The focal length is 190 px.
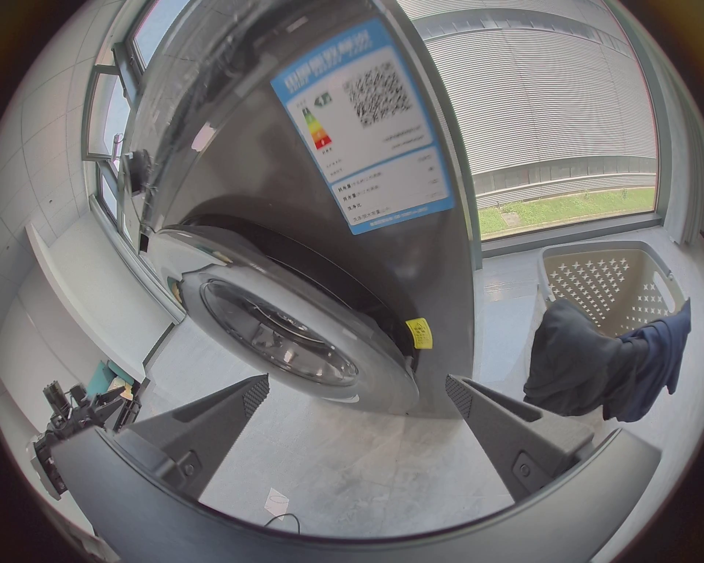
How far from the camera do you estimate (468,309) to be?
5.70 inches

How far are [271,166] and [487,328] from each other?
2.532ft

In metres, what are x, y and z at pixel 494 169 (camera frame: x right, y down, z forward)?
(0.613, -0.482, 0.630)

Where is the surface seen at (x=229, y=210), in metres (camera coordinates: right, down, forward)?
(-0.105, -0.061, 0.141)

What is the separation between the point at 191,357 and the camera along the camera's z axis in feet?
4.868

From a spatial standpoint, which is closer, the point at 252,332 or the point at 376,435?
the point at 252,332

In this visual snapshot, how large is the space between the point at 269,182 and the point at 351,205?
60 millimetres

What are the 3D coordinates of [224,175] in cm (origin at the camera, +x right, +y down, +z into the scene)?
(-9.8, -8.1, 11.8)

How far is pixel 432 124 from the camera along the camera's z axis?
0.072 m

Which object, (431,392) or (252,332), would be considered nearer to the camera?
(431,392)

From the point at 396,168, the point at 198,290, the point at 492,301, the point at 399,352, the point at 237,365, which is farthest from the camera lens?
the point at 237,365

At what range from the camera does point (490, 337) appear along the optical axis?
56.2 cm

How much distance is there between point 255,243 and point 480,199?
966 millimetres

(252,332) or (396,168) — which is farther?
(252,332)

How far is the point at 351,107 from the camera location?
7.6 cm

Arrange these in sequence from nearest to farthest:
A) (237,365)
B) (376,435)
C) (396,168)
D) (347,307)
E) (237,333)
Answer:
(396,168), (347,307), (237,333), (376,435), (237,365)

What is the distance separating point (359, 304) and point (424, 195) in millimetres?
89

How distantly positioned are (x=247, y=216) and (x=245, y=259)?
0.052m

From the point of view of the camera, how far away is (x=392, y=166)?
9.2 cm

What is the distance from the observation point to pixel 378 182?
0.100 metres

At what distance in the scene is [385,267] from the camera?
5.50 inches

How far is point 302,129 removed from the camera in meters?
0.088

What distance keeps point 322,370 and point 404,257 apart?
36.1cm
